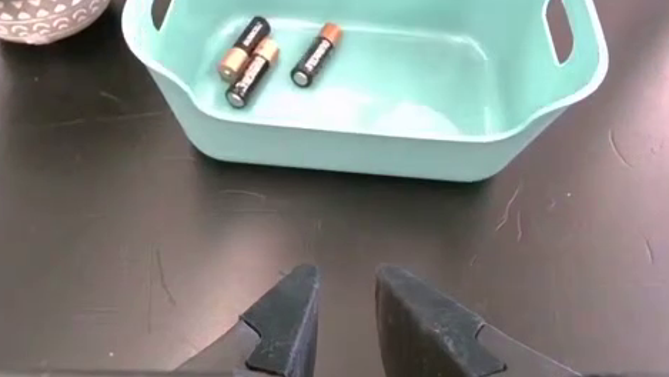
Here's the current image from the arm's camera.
Operator: In this image, is the surface at 210,292 over 40 centimeters away from the camera? Write 1 for yes and 0 for no.
Robot: 0
Operator: How far away from the viewer does the surface at 458,297 sit in cm? Reply in plain English.
Robot: Depth: 22.0 centimeters.
Operator: What distance is the surface at 321,216 from the camera at in cm? Reply in plain English.
Robot: The depth is 23.8 centimeters.
